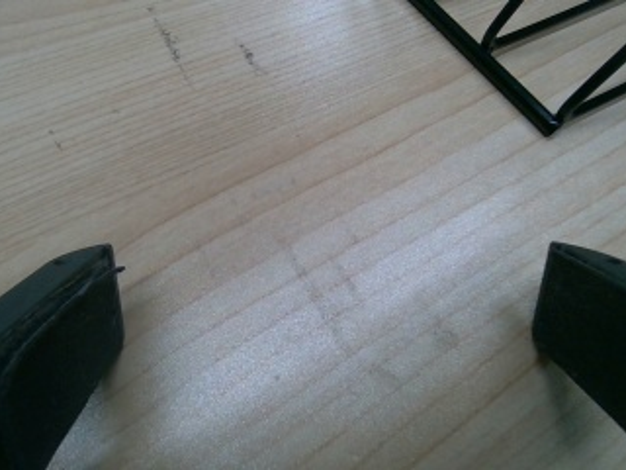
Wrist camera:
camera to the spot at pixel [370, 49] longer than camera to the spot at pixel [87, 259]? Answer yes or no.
Yes.
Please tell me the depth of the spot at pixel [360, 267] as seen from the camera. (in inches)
Around 4.1 inches.
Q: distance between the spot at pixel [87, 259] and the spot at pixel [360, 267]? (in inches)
Around 2.4 inches.
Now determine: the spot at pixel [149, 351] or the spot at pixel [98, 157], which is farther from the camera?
The spot at pixel [98, 157].
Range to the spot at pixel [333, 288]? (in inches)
Around 4.0 inches.
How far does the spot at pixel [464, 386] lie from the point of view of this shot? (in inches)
Around 3.7 inches.
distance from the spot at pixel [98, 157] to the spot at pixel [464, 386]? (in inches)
Around 4.3 inches.
